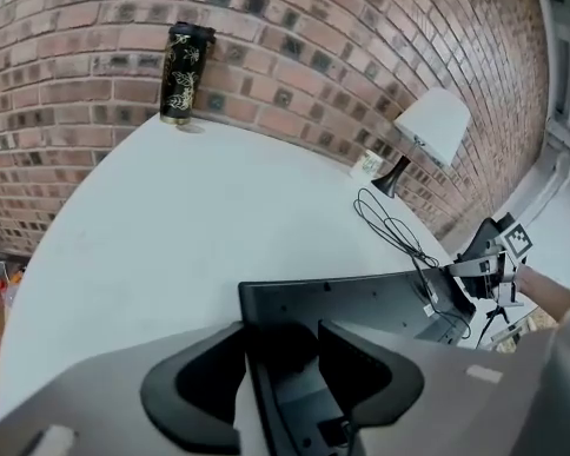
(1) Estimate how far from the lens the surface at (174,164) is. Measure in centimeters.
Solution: 20.6 centimeters
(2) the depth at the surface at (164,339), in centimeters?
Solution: 8.1 centimeters
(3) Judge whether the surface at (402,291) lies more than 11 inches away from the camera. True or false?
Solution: false
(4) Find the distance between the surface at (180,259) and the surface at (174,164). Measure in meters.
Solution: 0.151 meters
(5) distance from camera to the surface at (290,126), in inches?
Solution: 17.8 inches
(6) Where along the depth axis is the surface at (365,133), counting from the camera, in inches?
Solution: 20.4 inches
